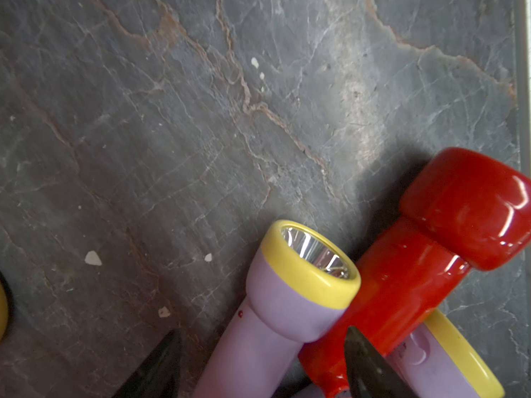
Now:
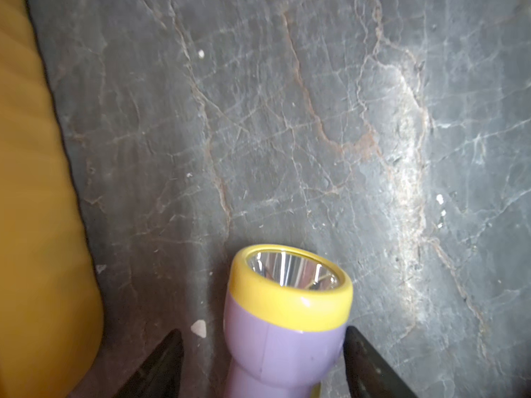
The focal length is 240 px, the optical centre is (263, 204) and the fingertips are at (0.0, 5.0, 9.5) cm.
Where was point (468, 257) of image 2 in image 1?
[295, 112]
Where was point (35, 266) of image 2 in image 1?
out of view
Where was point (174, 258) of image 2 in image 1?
[40, 204]
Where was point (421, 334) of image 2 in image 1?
[278, 195]
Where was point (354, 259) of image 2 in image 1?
[199, 148]
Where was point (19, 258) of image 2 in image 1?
out of view
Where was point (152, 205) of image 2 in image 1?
out of view
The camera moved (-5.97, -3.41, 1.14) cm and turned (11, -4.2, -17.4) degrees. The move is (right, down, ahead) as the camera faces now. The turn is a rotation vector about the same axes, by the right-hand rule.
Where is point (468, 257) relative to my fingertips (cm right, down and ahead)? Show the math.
In image 1: (295, 112)
Lens distortion: small
With the camera's turn undone = (295, 112) rotated by (-11, 4.2, 17.4) degrees = (329, 176)
Parallax in x = 329 − 468 = -139 px
Pixels from centre = 329 − 263 = 66 px
Depth = (focal length × move right − pixels from centre × move ahead) ÷ parallax = (240 × (-5.97) − 66 × 1.14) ÷ (-139) = (-1432.8 − 75.24) ÷ (-139) = -1508.04 ÷ (-139) = 10.8 cm
Right of the camera = (x − centre x) × depth ÷ focal length = (468 − 263) × 10.8 ÷ 240 = 9.2 cm
Down from the camera = (y − centre y) × depth ÷ focal length = (257 − 204) × 10.8 ÷ 240 = 2.4 cm
From the fingertips = (right, down, depth) − fingertips = (9.2, 2.4, 10.8) − (0.0, 5.0, 9.5) = (9.2, -2.6, 1.3) cm
If I closed now, would that point be between the fingertips? no
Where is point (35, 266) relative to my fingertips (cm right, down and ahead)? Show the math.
In image 1: out of view, so can't triangulate
Depth by eye ≈ 8.7 cm
Right of the camera ≈ -8.3 cm
Down from the camera ≈ 2.1 cm
From the fingertips = (right, down, depth) − fingertips = (-8.3, 2.1, 8.7) − (0.0, 5.0, 9.5) = (-8.3, -2.9, -0.8) cm
If I closed now, would that point be between the fingertips? no
